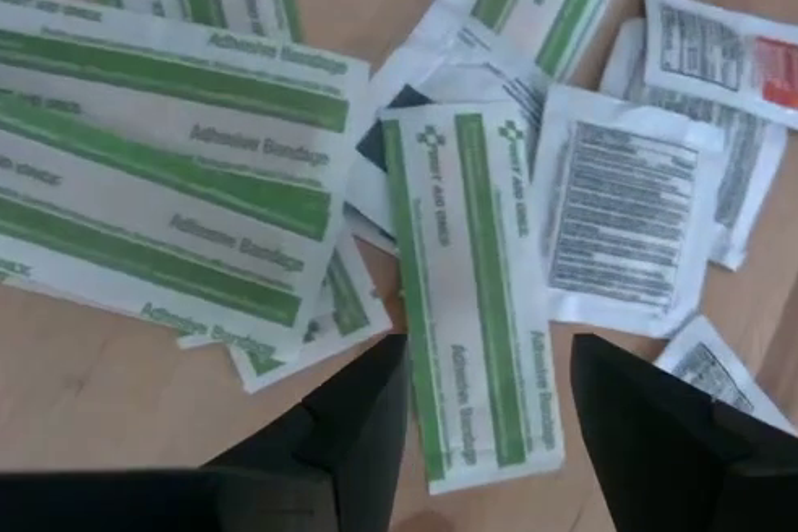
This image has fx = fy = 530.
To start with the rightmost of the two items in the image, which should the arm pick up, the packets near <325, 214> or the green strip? the green strip
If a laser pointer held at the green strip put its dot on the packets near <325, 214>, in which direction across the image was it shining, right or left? left
